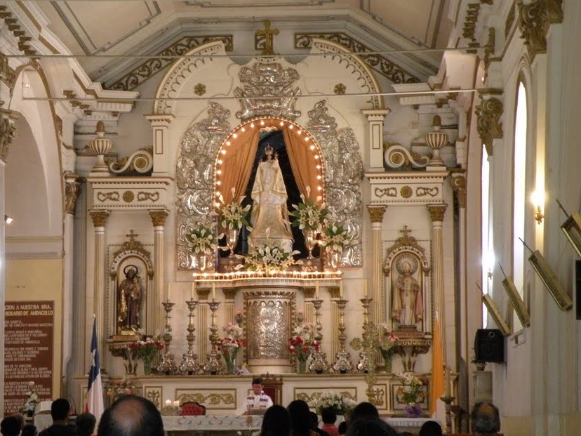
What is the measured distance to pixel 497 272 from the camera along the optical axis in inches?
675

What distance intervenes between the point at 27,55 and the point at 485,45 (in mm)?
6569

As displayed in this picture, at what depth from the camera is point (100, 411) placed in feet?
62.2

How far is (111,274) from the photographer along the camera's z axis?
875 inches

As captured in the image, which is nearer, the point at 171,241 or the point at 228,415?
the point at 228,415

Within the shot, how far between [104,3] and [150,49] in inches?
97.4

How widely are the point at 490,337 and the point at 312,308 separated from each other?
601 cm

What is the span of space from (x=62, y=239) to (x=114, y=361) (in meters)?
2.30

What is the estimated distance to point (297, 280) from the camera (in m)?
21.8

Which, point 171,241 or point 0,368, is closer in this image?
point 0,368

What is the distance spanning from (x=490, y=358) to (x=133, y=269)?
312 inches

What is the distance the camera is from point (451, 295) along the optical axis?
22.1m

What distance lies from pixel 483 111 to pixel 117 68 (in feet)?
26.8

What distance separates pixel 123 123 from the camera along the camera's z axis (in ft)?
75.0

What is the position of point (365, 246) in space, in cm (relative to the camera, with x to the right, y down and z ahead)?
(133, 49, 2247)

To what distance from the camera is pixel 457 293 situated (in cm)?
2214

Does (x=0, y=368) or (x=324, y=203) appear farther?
(x=324, y=203)

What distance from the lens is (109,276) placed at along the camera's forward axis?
72.9ft

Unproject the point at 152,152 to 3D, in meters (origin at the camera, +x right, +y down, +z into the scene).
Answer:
(-2.45, -1.17, 22.56)

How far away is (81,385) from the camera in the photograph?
70.7 feet

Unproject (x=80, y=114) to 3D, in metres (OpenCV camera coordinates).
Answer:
(-3.73, -1.85, 22.58)
